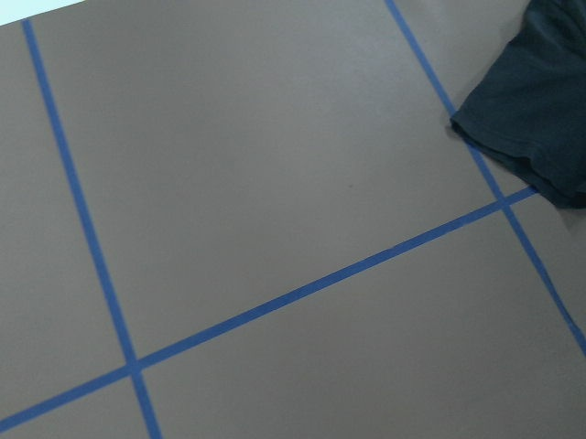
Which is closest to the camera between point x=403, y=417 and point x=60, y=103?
Point x=403, y=417
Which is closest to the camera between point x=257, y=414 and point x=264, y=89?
Point x=257, y=414
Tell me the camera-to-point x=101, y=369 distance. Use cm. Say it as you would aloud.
Thirty-eight centimetres
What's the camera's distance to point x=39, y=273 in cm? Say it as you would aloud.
Forty centimetres
